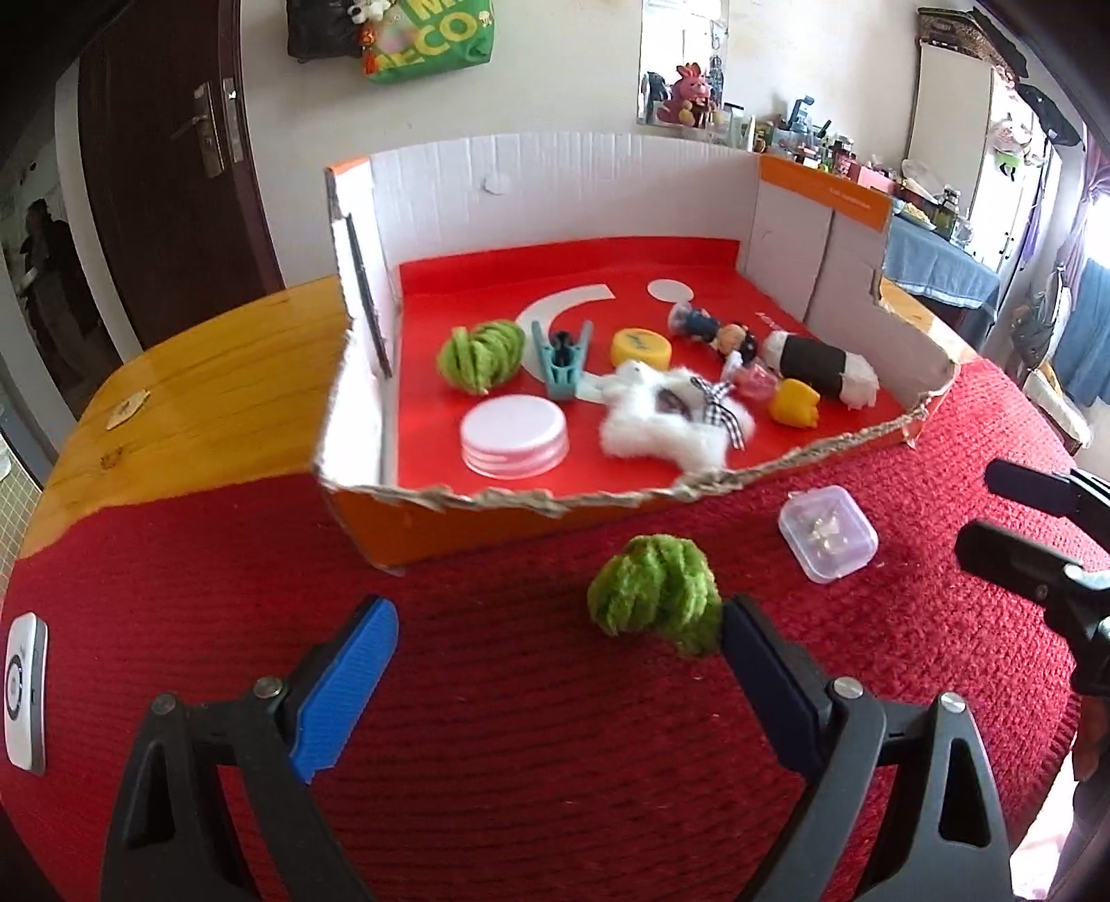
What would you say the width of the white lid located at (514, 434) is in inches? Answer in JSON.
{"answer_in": 1.4}
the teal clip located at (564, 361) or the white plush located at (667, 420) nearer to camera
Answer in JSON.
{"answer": "white plush"}
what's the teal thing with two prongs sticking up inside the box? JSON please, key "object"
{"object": "clothespin"}
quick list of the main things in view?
cardboard box, small toys, green fuzzy bundles, clothespin, round lids, clear case, white remote, gripper, door
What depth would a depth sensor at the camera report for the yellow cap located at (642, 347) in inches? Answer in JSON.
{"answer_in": 6.8}
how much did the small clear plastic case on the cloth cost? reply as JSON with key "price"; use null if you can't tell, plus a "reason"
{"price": null, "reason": "can't tell the price from a photo"}
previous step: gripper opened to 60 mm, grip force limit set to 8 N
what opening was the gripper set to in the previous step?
The gripper was opened to 60 mm.
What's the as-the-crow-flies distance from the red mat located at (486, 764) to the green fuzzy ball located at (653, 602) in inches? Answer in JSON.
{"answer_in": 2.3}
